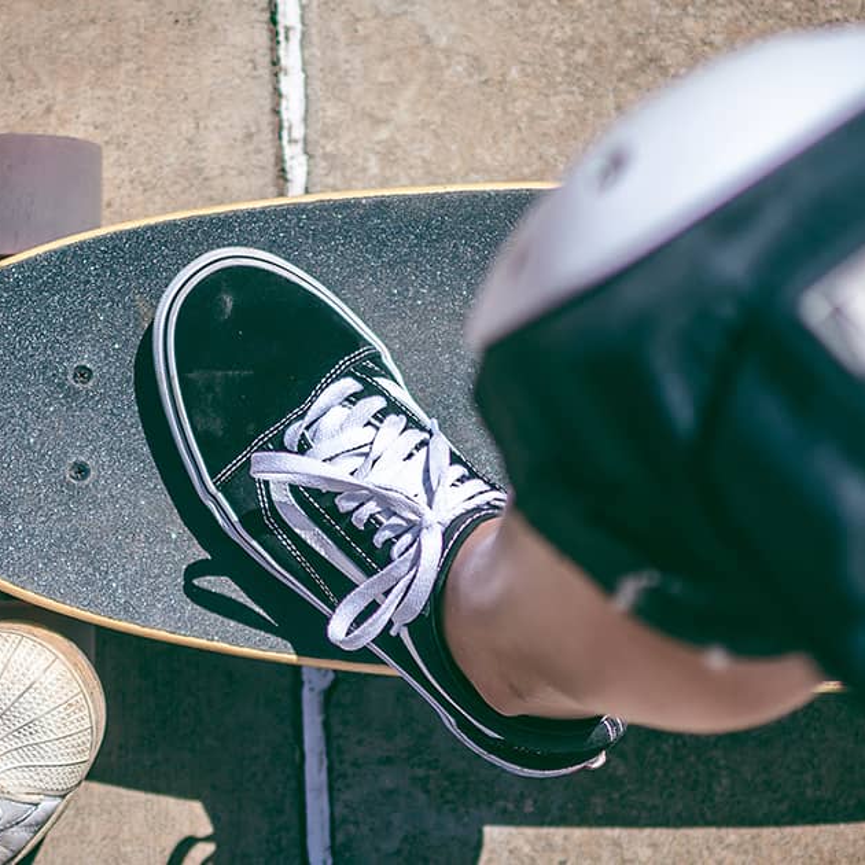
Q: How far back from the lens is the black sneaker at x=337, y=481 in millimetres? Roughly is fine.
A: 493
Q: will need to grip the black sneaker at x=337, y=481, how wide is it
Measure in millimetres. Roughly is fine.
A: 100
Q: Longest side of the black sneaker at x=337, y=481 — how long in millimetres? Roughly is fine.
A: 276
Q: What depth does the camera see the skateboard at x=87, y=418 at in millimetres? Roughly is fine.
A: 537
